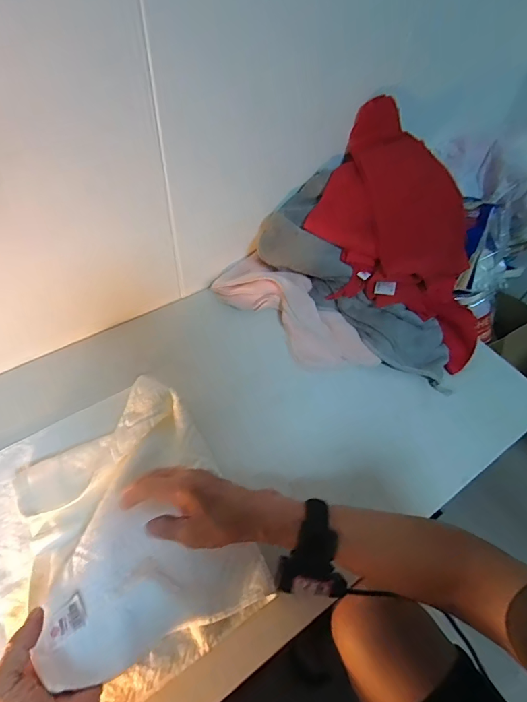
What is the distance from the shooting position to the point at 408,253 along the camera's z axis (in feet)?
1.998

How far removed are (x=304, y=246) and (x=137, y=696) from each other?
593mm

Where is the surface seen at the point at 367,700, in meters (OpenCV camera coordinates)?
(0.106, 0.356, 0.405)

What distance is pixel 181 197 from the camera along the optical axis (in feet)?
2.859

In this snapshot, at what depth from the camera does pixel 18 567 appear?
44.2cm

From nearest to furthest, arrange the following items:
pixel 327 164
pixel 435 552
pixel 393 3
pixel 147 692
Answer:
pixel 435 552
pixel 147 692
pixel 393 3
pixel 327 164

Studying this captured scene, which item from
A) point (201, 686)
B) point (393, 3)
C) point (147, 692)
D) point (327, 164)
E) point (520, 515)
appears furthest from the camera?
point (520, 515)

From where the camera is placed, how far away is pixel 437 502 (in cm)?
54.3

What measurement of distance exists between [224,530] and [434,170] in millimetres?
585

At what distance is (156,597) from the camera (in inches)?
16.53

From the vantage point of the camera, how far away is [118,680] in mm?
392

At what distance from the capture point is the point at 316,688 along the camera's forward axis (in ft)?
2.444

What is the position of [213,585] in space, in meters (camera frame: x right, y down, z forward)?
(-0.055, 0.258, 0.438)

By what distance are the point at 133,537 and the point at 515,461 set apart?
1.072 m

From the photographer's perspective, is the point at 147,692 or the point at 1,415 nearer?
the point at 147,692

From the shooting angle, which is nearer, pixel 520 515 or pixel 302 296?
pixel 302 296

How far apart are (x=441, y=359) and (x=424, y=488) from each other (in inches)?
8.20

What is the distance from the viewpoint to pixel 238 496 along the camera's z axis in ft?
1.359

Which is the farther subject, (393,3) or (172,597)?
(393,3)

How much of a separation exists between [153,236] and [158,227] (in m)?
0.014

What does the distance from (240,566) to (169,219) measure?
46.5cm

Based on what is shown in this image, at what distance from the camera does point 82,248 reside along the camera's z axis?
55.0 cm

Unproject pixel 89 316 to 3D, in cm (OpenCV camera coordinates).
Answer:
(-26.8, -5.3, 61.3)
